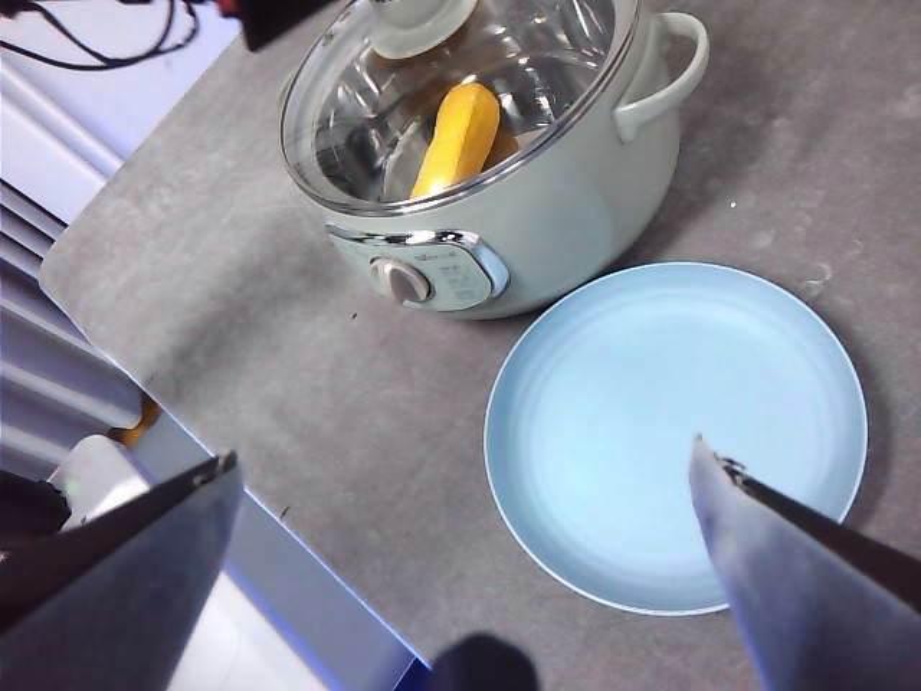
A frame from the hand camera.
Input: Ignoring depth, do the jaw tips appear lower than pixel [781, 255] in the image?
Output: yes
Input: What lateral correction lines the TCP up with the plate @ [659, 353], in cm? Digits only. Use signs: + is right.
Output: 11.3
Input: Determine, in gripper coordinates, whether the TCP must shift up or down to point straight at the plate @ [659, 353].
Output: down
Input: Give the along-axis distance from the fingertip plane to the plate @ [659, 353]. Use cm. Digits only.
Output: 24.4
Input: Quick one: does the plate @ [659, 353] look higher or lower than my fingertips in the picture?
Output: higher
